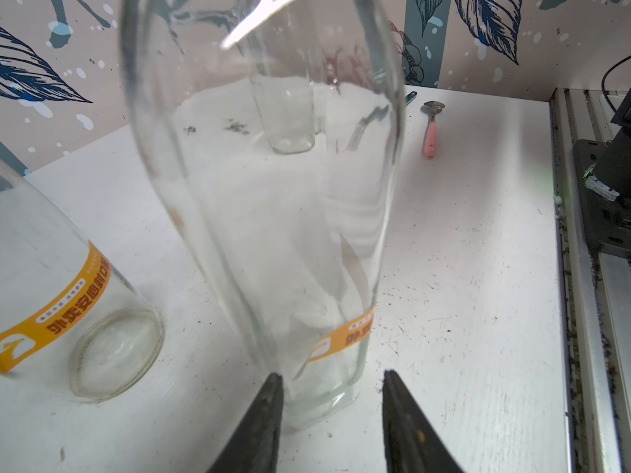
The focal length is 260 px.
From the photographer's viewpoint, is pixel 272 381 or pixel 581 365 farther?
pixel 581 365

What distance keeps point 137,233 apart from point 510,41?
0.681 m

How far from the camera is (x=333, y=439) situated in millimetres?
175

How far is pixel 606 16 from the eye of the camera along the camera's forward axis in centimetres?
39.1

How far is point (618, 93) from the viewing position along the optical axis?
0.438 metres

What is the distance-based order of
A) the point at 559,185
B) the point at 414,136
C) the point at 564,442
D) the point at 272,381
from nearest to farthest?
1. the point at 272,381
2. the point at 564,442
3. the point at 559,185
4. the point at 414,136

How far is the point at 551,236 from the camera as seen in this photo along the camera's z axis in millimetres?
262

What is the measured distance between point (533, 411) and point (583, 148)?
1.156 ft

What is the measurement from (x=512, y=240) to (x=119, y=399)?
369 millimetres

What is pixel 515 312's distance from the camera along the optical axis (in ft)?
0.708

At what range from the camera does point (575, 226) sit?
0.870 ft

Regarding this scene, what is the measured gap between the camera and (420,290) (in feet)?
0.781

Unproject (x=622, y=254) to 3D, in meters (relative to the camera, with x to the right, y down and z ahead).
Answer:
(0.292, 0.016, 0.236)

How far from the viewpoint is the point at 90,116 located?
0.518m

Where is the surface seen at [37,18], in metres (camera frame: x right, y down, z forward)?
(-0.430, -0.317, 0.431)

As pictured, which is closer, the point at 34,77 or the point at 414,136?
the point at 414,136

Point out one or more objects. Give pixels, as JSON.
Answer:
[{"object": "upright bottle", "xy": [265, 205]}, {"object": "orange label", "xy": [343, 335]}]

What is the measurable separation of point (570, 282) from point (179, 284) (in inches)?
14.61
